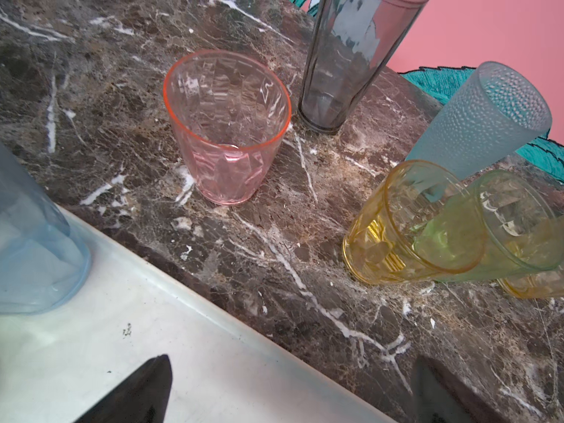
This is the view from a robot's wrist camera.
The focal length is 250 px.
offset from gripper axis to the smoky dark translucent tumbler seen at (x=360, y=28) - right by 6.3 cm, up by 13.4 cm
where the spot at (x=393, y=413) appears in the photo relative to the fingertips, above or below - below
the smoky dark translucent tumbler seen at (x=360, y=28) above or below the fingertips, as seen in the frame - above
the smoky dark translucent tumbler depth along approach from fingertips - 19.5 cm
